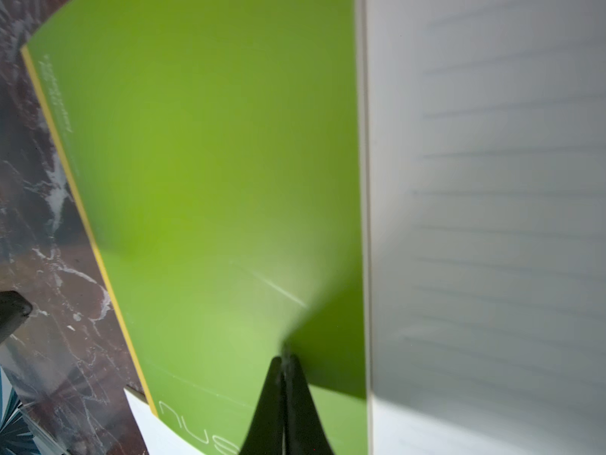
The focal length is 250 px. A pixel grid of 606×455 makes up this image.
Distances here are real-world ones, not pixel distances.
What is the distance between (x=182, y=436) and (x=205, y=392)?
0.220 ft

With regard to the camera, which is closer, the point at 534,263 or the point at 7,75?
the point at 534,263

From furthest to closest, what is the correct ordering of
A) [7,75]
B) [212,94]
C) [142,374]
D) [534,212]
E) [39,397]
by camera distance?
1. [39,397]
2. [142,374]
3. [7,75]
4. [212,94]
5. [534,212]

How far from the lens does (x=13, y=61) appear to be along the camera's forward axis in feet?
0.394

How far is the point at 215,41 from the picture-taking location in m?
0.071

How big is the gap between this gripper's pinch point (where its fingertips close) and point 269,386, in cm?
1.9

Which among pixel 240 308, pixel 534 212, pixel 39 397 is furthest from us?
pixel 39 397

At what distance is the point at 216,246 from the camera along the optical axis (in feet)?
0.322

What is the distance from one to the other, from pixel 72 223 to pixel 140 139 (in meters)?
0.100

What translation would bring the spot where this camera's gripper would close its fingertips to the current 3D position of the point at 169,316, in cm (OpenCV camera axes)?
(-6.3, -0.6, 3.4)

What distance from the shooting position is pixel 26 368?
356 millimetres

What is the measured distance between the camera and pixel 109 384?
213 mm

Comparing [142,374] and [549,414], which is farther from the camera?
[142,374]

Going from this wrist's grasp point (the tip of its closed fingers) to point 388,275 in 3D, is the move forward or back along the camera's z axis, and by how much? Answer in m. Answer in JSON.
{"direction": "back", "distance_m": 0.021}

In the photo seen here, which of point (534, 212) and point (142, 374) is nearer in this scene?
point (534, 212)

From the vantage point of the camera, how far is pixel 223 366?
123 millimetres

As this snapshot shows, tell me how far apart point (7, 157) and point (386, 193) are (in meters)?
0.248

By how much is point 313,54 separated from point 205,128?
0.041 m

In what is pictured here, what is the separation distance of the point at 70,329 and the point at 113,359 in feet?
0.212

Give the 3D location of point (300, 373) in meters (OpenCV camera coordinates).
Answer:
(-0.001, 0.044, 0.084)

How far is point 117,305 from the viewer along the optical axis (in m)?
0.156

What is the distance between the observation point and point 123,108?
95 mm

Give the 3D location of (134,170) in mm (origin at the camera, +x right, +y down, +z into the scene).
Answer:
(-72, -23, 103)

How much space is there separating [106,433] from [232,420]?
0.248m

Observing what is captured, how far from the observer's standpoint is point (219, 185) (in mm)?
87

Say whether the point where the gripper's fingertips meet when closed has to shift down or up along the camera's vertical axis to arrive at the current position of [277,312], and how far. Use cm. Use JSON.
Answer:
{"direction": "up", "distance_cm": 2.0}

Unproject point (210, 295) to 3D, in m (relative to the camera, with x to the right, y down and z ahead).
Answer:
(-0.041, 0.028, 0.110)
